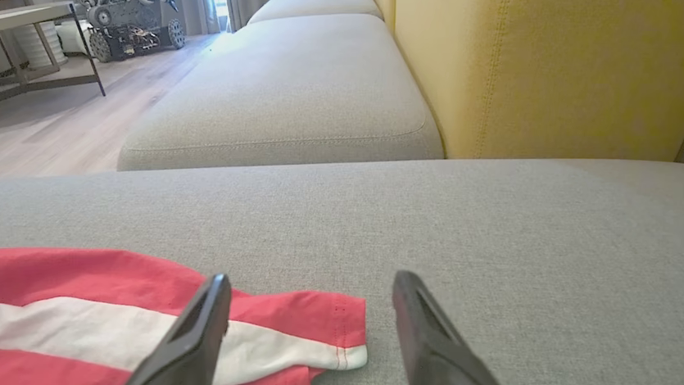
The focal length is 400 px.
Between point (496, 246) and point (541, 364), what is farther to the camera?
point (496, 246)

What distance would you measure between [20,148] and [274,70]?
1429 mm

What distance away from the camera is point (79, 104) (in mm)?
2139

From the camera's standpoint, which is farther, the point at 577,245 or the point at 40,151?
the point at 40,151

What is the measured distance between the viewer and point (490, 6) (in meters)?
0.56

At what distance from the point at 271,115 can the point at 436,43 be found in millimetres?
332

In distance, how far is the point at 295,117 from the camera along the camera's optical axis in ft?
2.28

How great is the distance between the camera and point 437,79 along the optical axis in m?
0.77

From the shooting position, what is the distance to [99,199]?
0.43m

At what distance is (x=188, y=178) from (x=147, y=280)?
9.94 inches

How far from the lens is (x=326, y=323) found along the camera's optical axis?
23.3cm

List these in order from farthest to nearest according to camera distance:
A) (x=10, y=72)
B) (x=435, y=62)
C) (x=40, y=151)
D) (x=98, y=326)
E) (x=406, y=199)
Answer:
(x=10, y=72) → (x=40, y=151) → (x=435, y=62) → (x=406, y=199) → (x=98, y=326)

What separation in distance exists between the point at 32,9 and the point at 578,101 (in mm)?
2458

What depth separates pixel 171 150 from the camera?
0.67m

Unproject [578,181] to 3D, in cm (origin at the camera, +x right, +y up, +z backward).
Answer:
(23.5, 0.9, -42.7)

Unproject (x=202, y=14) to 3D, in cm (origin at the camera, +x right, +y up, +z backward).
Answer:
(-121.4, 153.5, -363.8)

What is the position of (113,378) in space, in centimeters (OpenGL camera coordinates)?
(-11.5, -9.3, -18.1)

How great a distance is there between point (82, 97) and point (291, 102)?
2.09 meters

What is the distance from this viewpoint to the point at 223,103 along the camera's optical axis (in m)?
0.75

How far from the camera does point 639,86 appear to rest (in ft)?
1.84

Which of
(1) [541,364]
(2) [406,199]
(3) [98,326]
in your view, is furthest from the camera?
(2) [406,199]

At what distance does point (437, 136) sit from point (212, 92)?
1.431ft

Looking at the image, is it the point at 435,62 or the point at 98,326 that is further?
the point at 435,62
